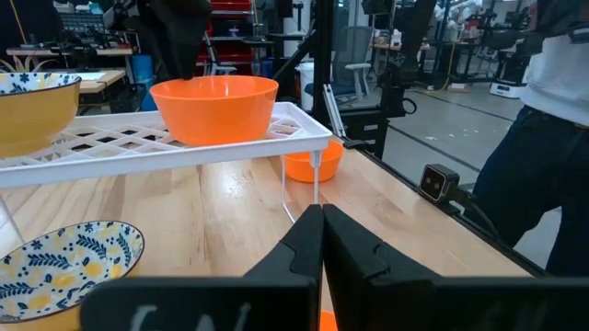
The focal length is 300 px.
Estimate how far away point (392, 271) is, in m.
0.061
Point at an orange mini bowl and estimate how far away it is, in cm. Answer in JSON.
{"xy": [215, 107], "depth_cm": 23.8}
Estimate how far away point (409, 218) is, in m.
0.417
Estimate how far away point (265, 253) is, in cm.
34.8
